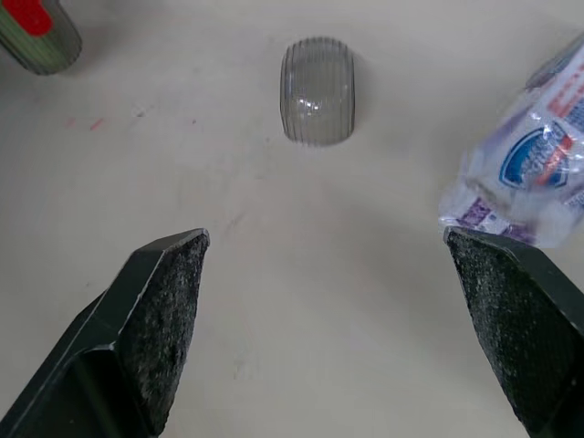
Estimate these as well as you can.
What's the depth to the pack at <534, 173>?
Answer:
13.8 cm.
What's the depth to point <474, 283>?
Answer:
8.8 cm.
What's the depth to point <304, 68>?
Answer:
20.4 cm.
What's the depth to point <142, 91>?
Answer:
23.3 cm.
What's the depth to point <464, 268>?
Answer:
9.3 cm.
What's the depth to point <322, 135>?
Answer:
20.1 cm.
